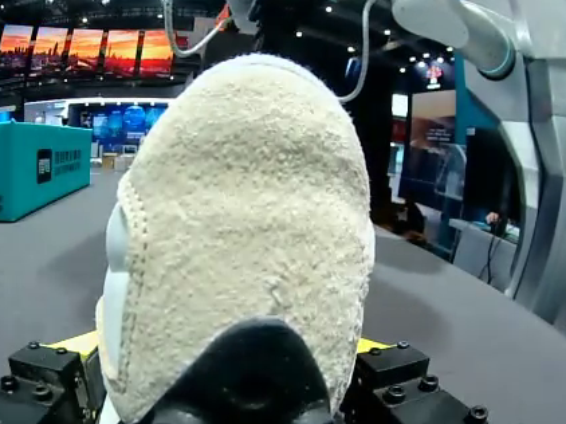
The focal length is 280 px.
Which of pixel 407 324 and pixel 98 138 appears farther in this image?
pixel 98 138

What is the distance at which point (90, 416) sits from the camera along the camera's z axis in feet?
0.18

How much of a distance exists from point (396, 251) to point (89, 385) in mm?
385

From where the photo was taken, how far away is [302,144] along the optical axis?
0.209 feet

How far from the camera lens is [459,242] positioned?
1051 mm

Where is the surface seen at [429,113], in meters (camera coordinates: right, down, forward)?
(2.209, -1.446, 3.608)

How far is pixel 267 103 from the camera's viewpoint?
63 millimetres

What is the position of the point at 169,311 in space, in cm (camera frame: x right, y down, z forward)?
(-2.2, 2.0, 5.0)

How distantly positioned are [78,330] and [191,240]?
0.13 m

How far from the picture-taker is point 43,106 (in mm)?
4263

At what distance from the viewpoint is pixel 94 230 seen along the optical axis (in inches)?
11.33

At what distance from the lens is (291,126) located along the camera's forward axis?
63 millimetres

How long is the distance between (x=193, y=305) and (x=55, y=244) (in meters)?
0.28

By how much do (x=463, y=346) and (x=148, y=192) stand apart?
0.22m

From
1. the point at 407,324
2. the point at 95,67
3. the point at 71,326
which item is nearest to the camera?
the point at 71,326

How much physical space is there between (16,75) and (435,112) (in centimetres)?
812.7

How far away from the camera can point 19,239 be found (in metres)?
0.21

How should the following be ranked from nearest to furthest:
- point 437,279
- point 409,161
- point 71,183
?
point 437,279 → point 71,183 → point 409,161

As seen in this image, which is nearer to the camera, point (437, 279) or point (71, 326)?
point (71, 326)

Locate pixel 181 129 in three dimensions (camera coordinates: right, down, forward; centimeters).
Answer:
(-2.2, -1.9, 5.8)

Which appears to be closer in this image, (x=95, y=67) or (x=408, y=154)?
(x=408, y=154)

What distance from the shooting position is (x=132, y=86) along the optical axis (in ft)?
16.69

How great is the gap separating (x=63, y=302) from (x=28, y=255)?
0.341 feet
